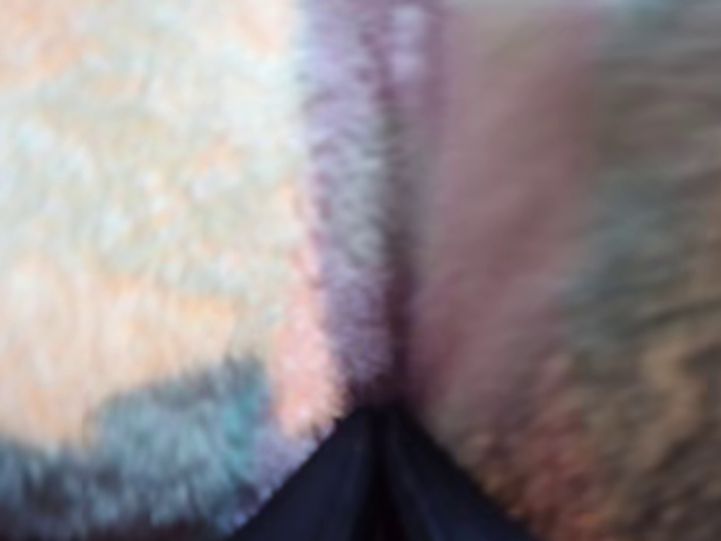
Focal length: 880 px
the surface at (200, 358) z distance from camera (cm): 12.3
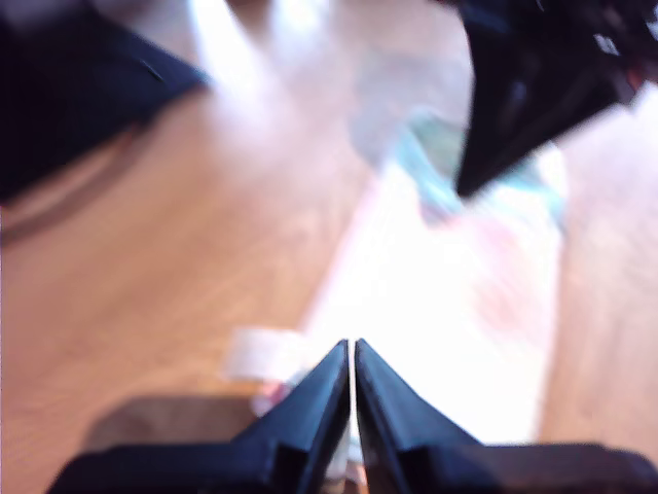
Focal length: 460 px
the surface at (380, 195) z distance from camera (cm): 32.0
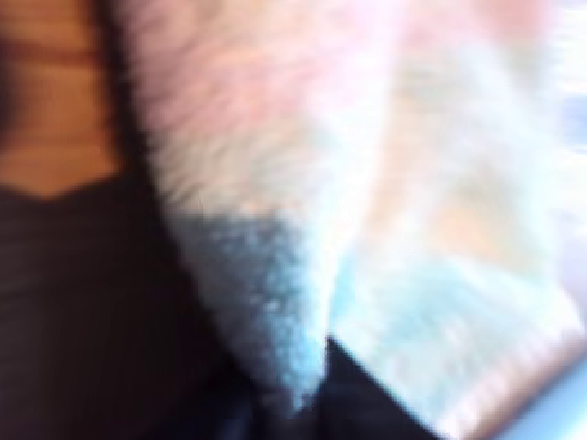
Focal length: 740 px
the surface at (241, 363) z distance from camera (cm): 11.1
